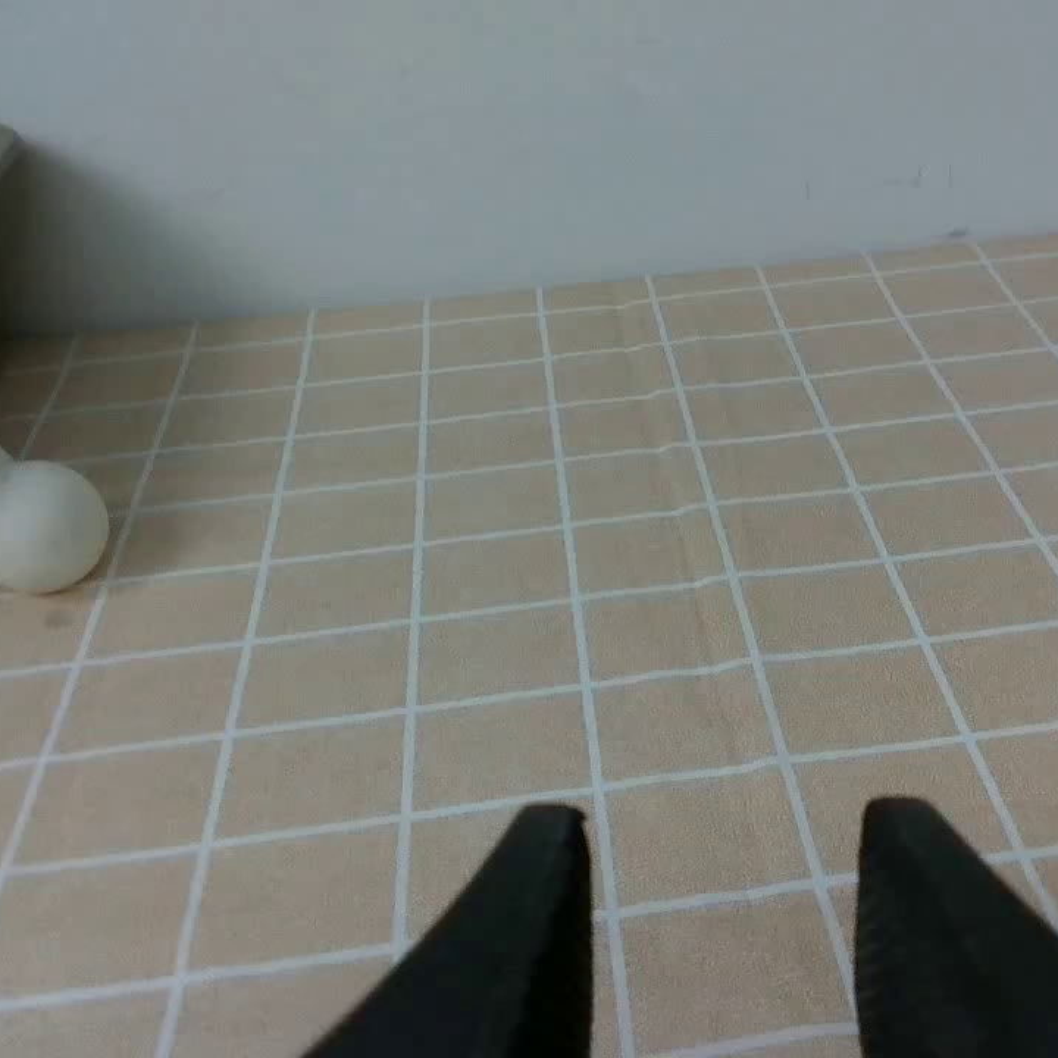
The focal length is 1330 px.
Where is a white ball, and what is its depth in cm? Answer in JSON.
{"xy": [37, 526], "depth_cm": 38.6}
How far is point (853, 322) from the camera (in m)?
0.53
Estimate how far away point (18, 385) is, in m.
0.52
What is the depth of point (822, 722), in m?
0.34
